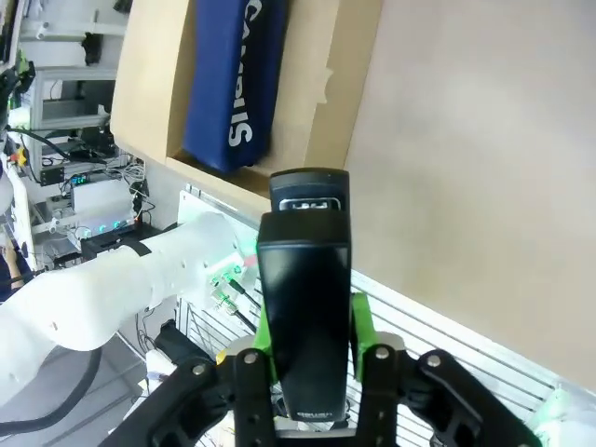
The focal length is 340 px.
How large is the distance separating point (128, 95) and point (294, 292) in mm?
445

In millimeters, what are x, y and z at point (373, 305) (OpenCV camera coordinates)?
(123, 126, 525)

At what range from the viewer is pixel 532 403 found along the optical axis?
404mm

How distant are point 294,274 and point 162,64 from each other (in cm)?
35.3

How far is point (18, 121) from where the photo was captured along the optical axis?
4.097ft

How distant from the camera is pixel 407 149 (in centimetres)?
30.4

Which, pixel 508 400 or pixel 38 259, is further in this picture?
pixel 38 259

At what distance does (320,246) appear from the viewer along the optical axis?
9.7cm

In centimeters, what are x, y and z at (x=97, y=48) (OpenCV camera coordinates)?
(-160.4, -143.5, 206.0)

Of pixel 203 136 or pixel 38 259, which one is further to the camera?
pixel 38 259

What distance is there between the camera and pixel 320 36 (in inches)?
12.41

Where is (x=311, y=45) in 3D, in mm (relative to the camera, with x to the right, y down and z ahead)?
(14, -198, 323)

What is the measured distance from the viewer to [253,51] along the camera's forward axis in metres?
0.295

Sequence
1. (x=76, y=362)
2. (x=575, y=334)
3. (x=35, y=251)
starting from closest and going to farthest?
(x=575, y=334) → (x=35, y=251) → (x=76, y=362)

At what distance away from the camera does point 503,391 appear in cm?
43.5

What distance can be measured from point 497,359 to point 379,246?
1.007ft

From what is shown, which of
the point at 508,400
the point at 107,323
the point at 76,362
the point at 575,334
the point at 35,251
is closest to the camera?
the point at 575,334

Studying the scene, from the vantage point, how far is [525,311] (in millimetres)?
274

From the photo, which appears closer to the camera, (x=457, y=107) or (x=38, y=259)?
(x=457, y=107)

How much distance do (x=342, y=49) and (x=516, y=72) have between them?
15.8 cm

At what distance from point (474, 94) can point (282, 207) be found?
0.237 meters

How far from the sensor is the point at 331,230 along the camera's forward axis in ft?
0.331

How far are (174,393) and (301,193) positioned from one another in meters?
0.083
